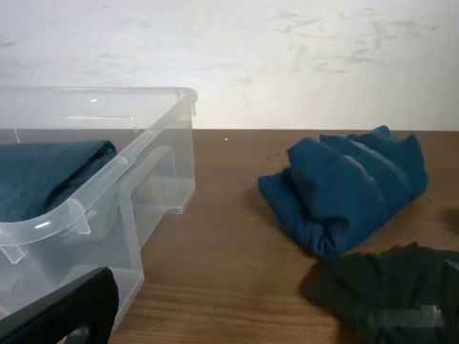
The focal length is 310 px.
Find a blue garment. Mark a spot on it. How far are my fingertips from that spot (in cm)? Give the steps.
Where the fingertips would meet: at (263, 284), depth: about 9.5 cm
Blue garment: at (355, 176), depth: about 30.6 cm
Ahead = object depth - fingertip depth = 30.6 - 9.5 = 21.1 cm
Right of the fingertips: about 9.0 cm
Down from the fingertips: about -2.9 cm
Straight-line distance = sqrt(ahead^2 + right^2 + down^2) = sqrt(21.1^2 + 9.0^2 + (-2.9)^2) = 23.1 cm
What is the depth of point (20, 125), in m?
0.46
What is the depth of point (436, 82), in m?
0.55
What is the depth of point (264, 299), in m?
0.28
